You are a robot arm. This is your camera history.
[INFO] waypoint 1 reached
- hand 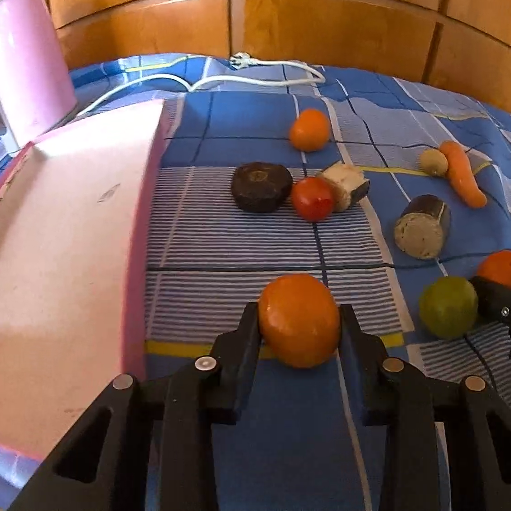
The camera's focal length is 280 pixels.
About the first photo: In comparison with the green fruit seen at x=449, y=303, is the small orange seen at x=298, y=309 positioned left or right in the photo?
Left.
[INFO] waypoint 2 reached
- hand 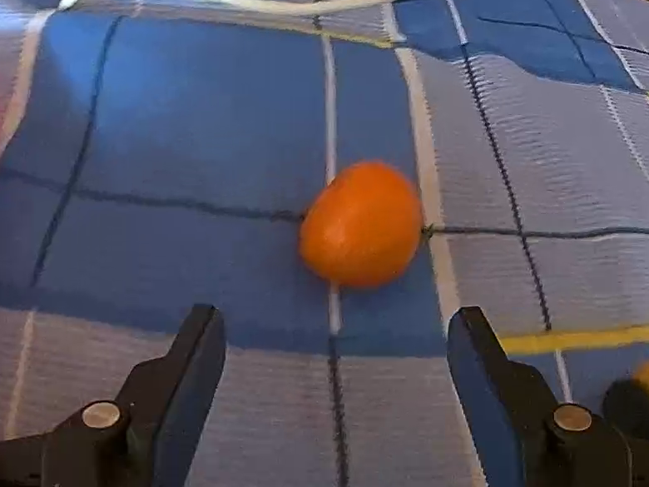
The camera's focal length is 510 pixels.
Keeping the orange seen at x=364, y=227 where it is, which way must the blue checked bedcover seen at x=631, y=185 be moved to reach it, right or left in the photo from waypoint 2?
Left.
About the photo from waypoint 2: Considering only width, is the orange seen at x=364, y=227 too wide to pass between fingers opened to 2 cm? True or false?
True.
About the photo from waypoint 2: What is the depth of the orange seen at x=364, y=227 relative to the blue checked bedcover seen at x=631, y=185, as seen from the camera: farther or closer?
Closer.
